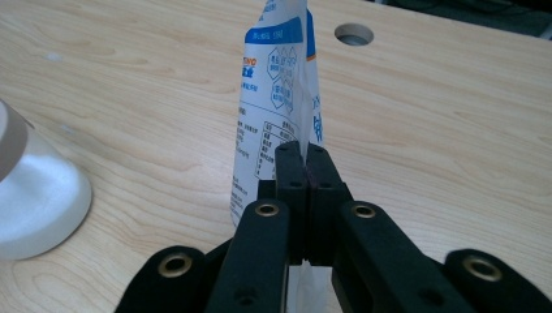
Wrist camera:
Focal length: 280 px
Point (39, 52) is 0.0 centimeters above the table.
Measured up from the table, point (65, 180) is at 2.8 centimeters.
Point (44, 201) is 3.4 centimeters above the table.
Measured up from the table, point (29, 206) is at 4.2 centimeters.
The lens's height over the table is 21.3 centimeters.
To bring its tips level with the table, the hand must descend 11.5 centimeters.
